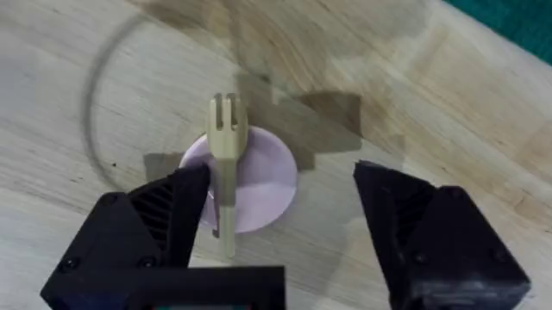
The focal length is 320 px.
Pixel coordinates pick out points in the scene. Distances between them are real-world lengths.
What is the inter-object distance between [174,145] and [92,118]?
5.0 centimetres

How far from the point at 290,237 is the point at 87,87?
0.171 metres

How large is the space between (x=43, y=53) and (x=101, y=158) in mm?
67

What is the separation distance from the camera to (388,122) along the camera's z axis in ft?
0.742

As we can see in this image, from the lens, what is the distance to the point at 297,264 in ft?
0.846

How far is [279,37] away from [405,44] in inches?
3.35

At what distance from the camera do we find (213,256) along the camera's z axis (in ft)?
0.788

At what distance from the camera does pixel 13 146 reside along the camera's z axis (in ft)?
0.619

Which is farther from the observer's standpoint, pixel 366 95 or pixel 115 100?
pixel 366 95

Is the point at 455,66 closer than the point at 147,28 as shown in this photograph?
No

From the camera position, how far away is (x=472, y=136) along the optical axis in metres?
0.243

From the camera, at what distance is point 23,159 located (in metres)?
0.192

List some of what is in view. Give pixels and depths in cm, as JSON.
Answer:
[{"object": "plate", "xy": [260, 184], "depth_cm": 22.0}, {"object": "fork", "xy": [226, 164], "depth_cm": 19.8}]

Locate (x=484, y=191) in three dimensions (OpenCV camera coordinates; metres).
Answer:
(0.172, 0.035, 0.265)

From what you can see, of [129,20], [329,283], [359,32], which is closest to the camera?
[129,20]

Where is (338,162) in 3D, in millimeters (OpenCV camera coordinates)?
(43, 9, 230)

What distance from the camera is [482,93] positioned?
0.231 m

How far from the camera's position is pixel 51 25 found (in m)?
0.170
